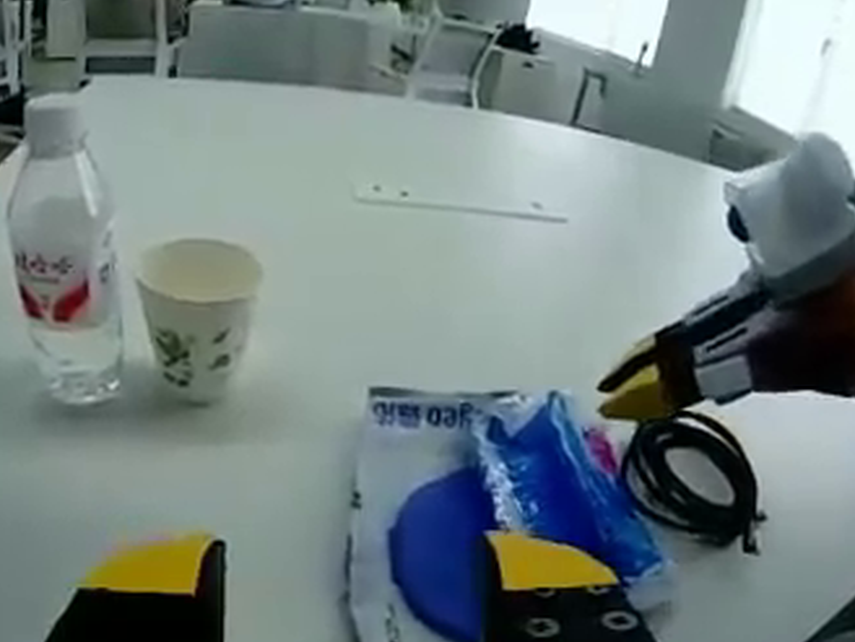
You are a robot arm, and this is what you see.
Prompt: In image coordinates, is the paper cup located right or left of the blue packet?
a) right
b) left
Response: b

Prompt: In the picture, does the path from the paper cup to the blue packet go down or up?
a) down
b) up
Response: a

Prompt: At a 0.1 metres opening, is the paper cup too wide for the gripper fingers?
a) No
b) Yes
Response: a

